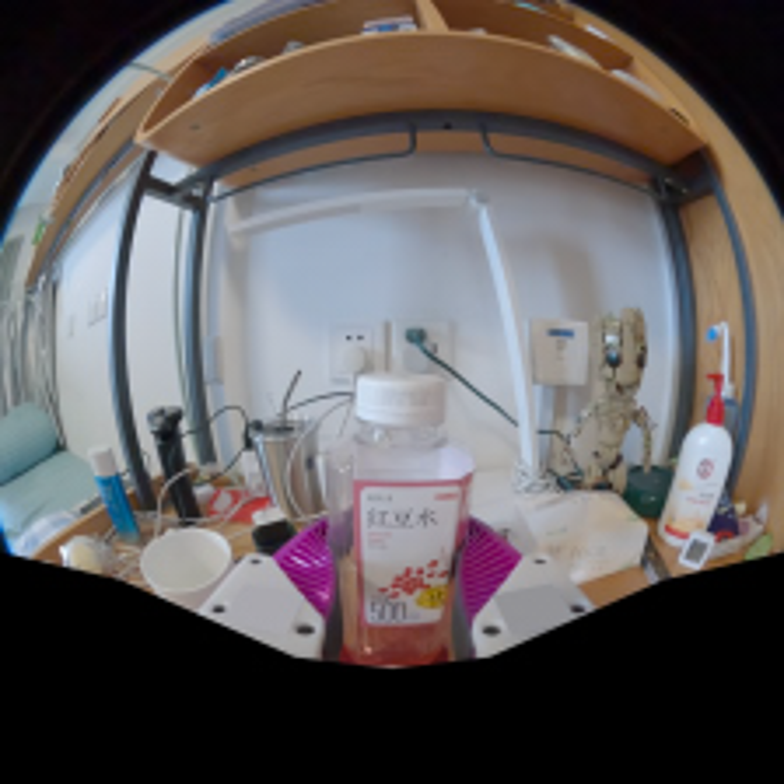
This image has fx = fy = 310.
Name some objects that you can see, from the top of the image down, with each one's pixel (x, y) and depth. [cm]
robot figurine: [617, 344], 23.8 cm
white desk lamp: [519, 362], 33.3 cm
stainless steel cup: [271, 439], 30.6 cm
white plastic bag: [593, 533], 20.6 cm
white bowl: [183, 565], 16.3 cm

